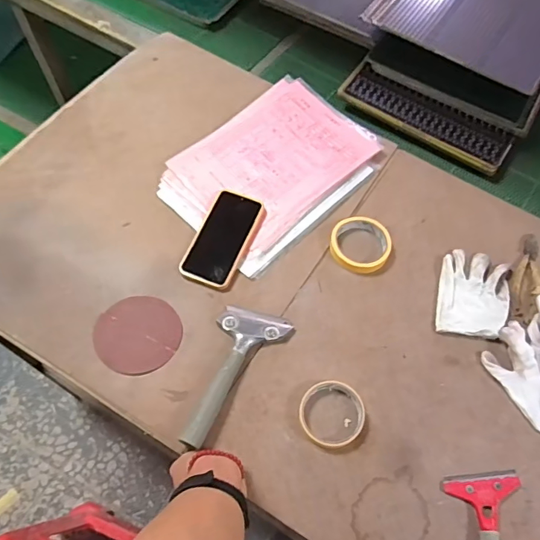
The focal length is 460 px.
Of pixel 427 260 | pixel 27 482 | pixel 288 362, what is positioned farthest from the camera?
pixel 27 482

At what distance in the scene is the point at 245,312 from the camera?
0.682 metres

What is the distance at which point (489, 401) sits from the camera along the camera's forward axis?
0.610 m

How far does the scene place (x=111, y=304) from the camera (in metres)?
0.694

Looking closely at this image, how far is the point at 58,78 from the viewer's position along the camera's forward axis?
1.378 metres

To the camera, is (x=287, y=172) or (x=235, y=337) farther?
(x=287, y=172)

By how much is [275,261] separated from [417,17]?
1.993ft

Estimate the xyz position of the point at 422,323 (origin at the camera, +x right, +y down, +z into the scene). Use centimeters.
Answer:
(22.9, 8.1, 66.9)

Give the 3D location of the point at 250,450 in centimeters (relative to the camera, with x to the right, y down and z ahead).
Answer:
(-2.4, 23.9, 58.9)

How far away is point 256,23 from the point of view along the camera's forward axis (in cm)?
111.3

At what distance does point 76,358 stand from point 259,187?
38.5 centimetres

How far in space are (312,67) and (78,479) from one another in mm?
1224

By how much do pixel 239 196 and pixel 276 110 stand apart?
20.5cm

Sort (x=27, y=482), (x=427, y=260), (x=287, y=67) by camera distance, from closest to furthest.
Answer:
(x=427, y=260) < (x=287, y=67) < (x=27, y=482)

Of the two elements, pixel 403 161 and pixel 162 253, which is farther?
pixel 403 161

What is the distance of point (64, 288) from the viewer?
2.296 ft

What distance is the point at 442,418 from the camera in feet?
1.992

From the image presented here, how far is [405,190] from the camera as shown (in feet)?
2.621

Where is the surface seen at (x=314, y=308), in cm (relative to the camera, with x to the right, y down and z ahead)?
(7.0, 6.1, 69.6)

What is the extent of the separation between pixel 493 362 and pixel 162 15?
101.2 centimetres

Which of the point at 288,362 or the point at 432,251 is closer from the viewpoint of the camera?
the point at 288,362

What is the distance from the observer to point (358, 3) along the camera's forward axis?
3.719 feet

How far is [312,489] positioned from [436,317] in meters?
0.305
